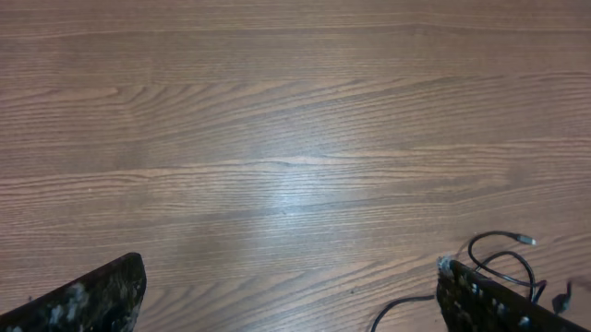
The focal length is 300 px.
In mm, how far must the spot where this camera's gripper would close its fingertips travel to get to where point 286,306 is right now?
347

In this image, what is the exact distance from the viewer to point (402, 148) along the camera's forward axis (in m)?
0.473

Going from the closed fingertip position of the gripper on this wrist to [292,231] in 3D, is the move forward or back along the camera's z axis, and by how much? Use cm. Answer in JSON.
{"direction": "forward", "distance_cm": 33.0}

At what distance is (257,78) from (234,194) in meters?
0.180

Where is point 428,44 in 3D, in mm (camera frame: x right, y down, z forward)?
(230, -212, 518)

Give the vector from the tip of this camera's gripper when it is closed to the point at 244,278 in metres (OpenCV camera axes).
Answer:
(-0.070, 0.117, 0.309)

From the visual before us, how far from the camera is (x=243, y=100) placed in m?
0.452

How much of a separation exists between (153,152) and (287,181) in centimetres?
19.3

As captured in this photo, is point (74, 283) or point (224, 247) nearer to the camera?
point (74, 283)

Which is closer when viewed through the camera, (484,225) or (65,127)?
(65,127)

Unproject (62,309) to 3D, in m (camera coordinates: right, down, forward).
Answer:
(-0.049, 0.030, 0.062)

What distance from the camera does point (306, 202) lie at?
435mm

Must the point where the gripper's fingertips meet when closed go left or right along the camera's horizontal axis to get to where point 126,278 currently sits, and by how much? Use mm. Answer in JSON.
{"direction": "left", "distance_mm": 47}

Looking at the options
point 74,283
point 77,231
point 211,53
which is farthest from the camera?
point 211,53

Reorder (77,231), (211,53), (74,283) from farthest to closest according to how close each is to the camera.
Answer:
(211,53), (77,231), (74,283)

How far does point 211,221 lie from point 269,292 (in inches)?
4.88

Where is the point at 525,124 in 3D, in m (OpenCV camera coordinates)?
(0.397, -0.073, 0.514)

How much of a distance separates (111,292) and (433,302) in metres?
0.463

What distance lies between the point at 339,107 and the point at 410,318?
0.327m

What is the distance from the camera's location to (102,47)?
17.26 inches

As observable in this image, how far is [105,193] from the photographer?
0.400m

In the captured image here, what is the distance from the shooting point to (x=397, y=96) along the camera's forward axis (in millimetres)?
490

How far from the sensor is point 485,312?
0.074 meters

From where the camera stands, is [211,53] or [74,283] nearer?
[74,283]

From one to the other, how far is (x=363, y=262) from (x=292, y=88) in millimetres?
280

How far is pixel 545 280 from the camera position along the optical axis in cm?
46.2

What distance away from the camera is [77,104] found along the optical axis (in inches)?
16.45
